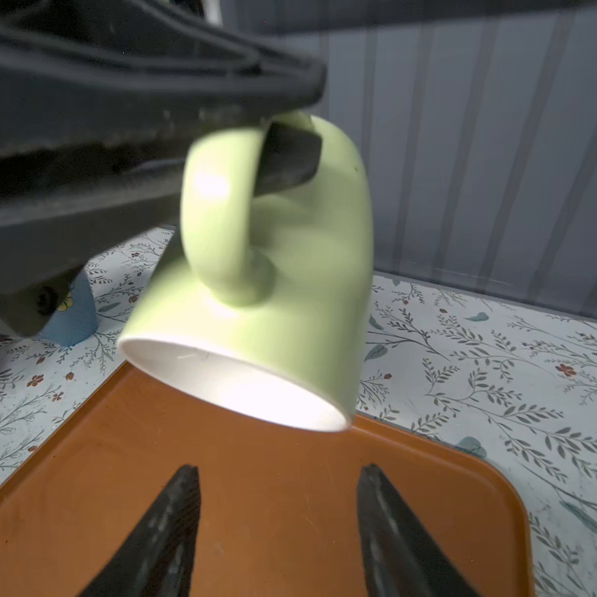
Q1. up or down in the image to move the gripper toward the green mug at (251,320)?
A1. up

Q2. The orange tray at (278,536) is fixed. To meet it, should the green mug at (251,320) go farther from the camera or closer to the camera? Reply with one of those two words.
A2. farther

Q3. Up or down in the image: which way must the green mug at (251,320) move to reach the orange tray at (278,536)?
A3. down

